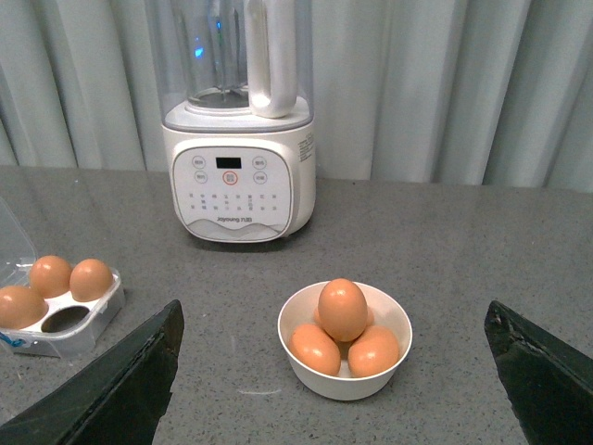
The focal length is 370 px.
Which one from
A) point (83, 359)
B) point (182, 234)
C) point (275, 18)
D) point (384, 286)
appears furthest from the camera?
point (182, 234)

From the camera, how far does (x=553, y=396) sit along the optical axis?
0.077 meters

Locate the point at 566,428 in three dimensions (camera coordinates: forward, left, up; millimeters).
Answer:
(75, -55, -41)

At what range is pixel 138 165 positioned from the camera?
75.1cm

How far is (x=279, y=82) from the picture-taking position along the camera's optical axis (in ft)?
1.364

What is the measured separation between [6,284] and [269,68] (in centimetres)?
36.8

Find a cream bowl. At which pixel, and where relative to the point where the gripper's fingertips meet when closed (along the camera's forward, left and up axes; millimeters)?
(345, 387), offset (192, -30, -105)

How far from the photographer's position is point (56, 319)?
0.364 meters

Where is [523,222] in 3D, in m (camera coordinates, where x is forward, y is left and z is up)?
(0.580, -0.359, 0.008)

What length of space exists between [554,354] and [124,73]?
2.482 ft

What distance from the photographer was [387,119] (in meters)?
0.689

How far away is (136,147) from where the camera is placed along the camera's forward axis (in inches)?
28.83

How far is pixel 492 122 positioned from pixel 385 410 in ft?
1.863

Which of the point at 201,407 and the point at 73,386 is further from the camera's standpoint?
the point at 201,407

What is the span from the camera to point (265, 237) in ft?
1.598

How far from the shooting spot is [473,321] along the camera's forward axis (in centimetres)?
39.5

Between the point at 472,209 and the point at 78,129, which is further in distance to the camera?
the point at 78,129

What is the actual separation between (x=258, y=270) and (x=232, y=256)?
4.8 centimetres
